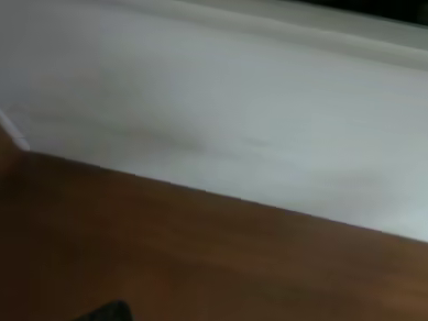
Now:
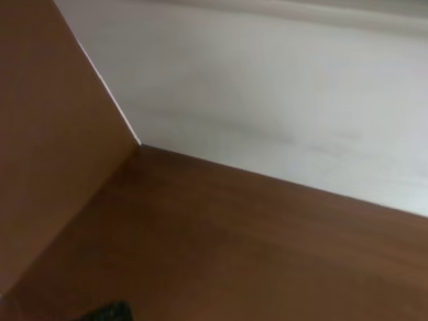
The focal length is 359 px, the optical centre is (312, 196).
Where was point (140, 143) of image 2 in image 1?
[28, 149]
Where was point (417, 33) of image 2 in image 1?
[316, 44]
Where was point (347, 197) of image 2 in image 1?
[260, 204]
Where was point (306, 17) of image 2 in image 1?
[204, 21]
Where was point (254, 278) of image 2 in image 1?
[160, 295]
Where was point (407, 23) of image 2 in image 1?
[306, 34]
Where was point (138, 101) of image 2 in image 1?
[18, 102]
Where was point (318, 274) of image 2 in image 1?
[230, 286]
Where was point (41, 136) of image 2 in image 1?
out of view
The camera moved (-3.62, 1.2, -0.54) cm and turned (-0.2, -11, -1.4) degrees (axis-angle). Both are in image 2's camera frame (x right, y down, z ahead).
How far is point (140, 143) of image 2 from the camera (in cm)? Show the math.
In image 1: (28, 149)
Lens distortion: too large to triangulate
Estimated depth ≈ 87.9 cm
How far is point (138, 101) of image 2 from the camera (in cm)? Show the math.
In image 1: (18, 102)
Lens distortion: too large to triangulate
Estimated depth ≈ 75.7 cm
